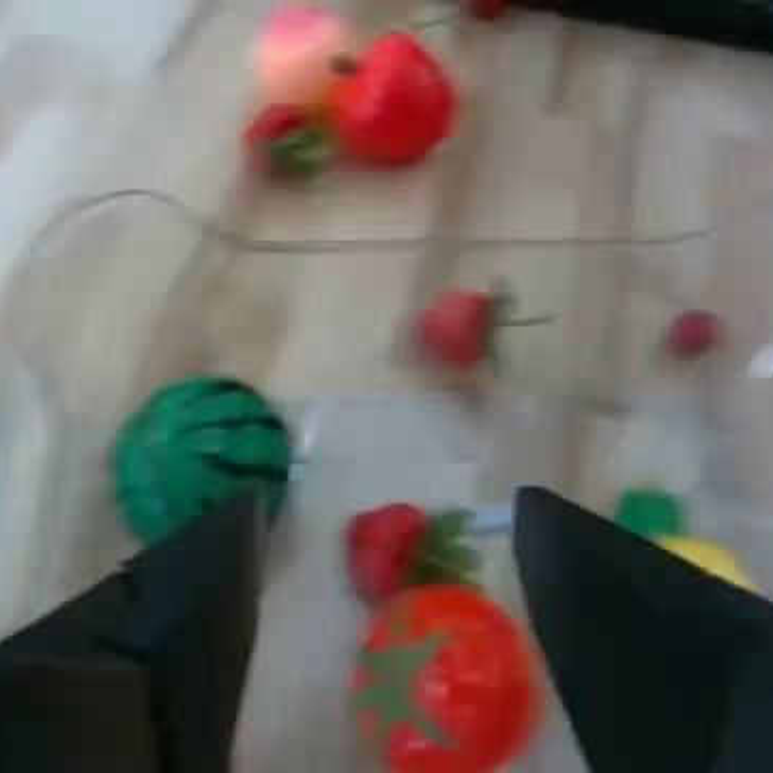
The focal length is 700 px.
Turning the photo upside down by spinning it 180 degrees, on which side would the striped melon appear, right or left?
right
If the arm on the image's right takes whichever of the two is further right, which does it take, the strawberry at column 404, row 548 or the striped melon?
the strawberry
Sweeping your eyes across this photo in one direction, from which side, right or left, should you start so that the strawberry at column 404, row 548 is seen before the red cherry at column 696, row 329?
left
